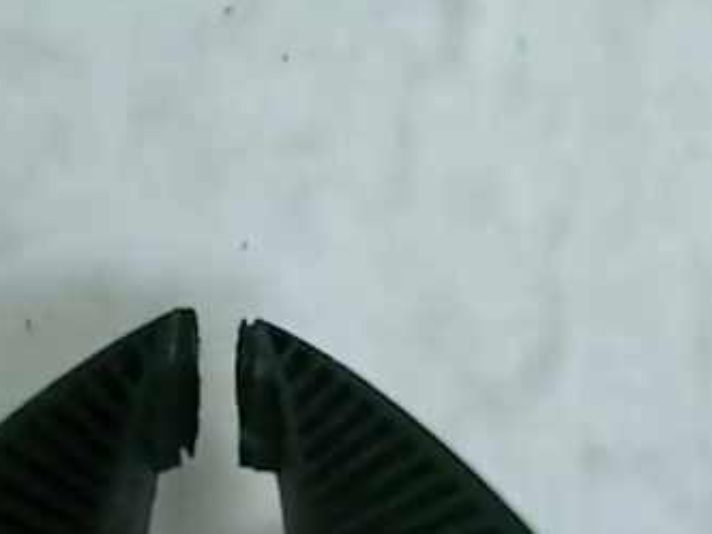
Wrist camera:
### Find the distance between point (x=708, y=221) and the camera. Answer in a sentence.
It's about 162 mm away.

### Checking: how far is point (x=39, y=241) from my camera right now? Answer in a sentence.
It's 151 mm away.

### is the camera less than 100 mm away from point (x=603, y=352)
no

